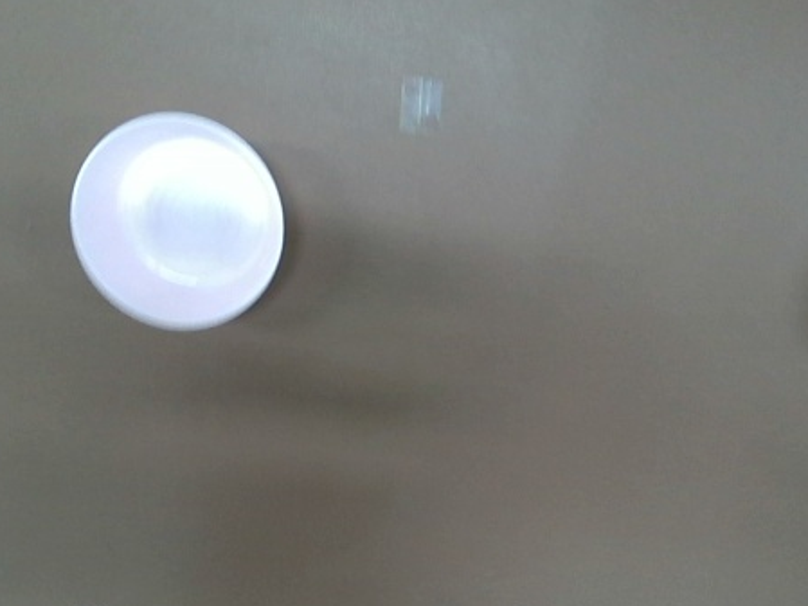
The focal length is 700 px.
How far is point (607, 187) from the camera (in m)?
0.43
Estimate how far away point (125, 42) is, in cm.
40.1
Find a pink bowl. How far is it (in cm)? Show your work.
Location: (177, 222)
Opposite edges: (159, 114), (195, 329)
Size in pixels = sqrt((195 - 159)^2 + (329 - 114)^2) = 218 px
Actual size: about 12.6 cm
Distance from the camera = focal length * actual size / size in pixels = 700 * 12.6 / 218 = 40.5 cm
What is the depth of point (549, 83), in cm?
41.2
